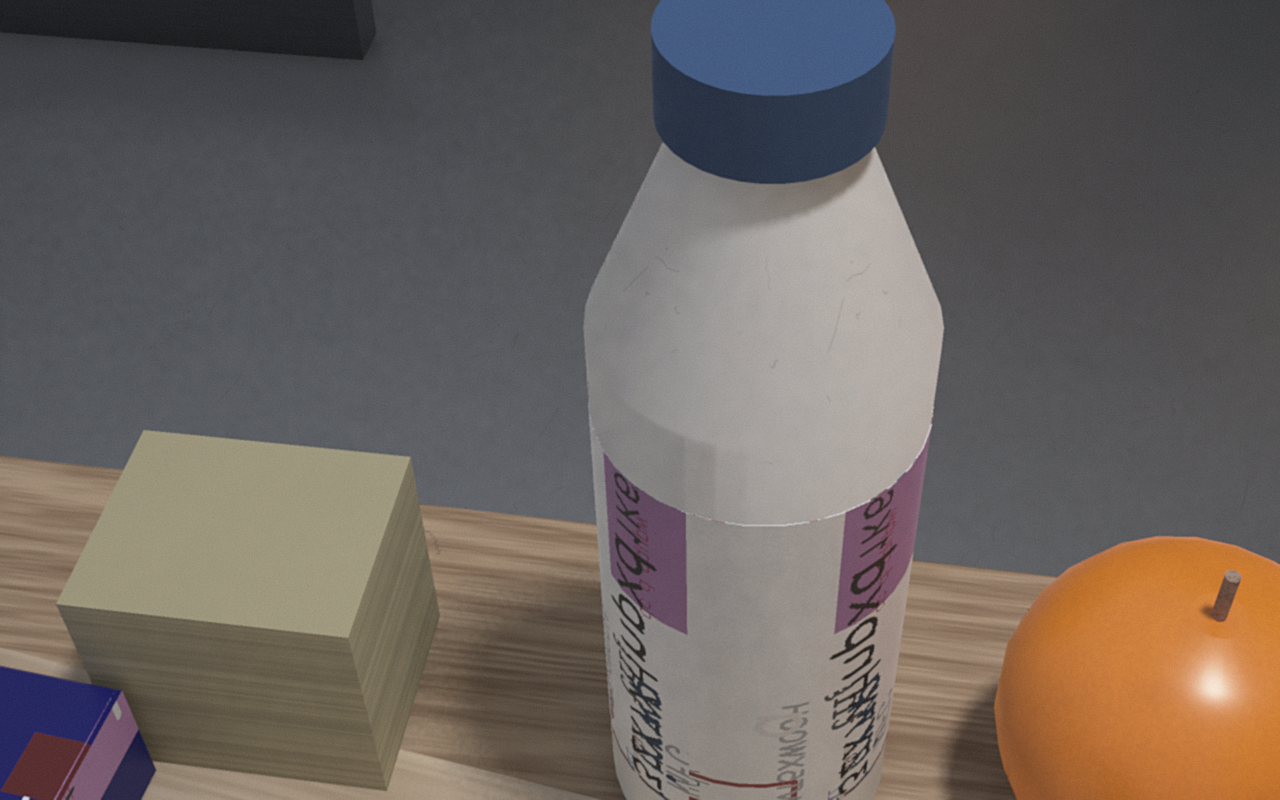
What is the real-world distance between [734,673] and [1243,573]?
87 millimetres

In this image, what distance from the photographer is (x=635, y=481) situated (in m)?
0.237

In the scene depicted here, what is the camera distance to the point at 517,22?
1.932m

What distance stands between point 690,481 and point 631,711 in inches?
2.74

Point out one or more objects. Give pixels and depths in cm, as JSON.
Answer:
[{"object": "block", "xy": [259, 606], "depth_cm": 28.4}]

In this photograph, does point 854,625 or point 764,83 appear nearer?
point 764,83

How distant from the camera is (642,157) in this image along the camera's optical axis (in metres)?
1.745

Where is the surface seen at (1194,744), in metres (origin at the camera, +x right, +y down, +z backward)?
(0.086, 0.053, -0.256)

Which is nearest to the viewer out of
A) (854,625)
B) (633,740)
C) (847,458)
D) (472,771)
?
(847,458)

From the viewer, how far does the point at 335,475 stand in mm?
305

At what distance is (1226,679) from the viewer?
25.9 cm

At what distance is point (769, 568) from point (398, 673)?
10.2 centimetres

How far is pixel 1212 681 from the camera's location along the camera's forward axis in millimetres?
259

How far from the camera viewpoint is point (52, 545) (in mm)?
361

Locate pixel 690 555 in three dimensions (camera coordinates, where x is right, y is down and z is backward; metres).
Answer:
(0.007, 0.023, -0.241)

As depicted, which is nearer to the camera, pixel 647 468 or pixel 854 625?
pixel 647 468

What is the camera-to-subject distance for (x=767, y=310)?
213mm

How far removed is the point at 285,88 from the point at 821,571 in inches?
67.14
